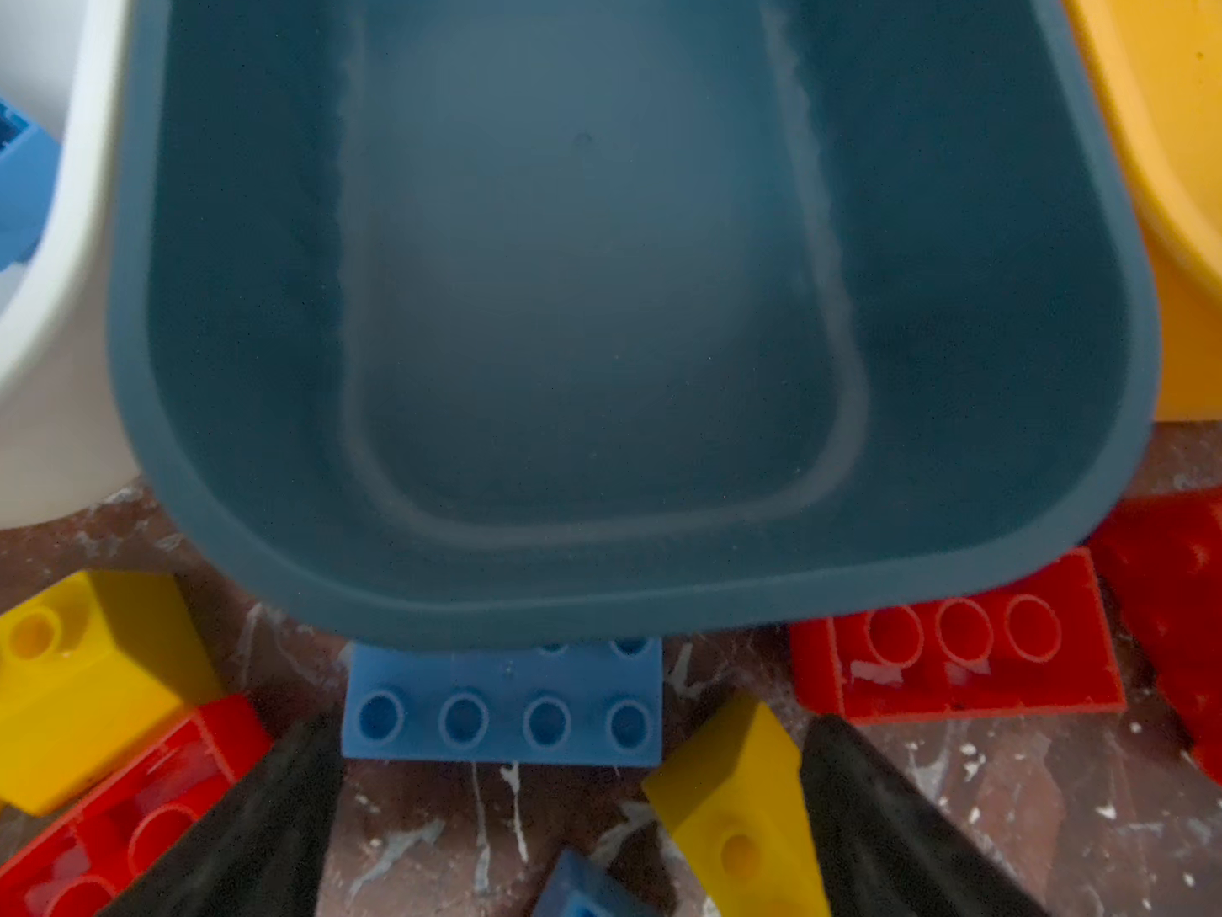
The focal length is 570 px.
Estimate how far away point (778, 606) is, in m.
0.080
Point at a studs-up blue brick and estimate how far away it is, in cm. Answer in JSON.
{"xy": [571, 701], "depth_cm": 11.6}
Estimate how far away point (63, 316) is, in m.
0.083
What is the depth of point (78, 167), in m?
0.087
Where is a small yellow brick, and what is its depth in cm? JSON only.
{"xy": [722, 792], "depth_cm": 10.7}
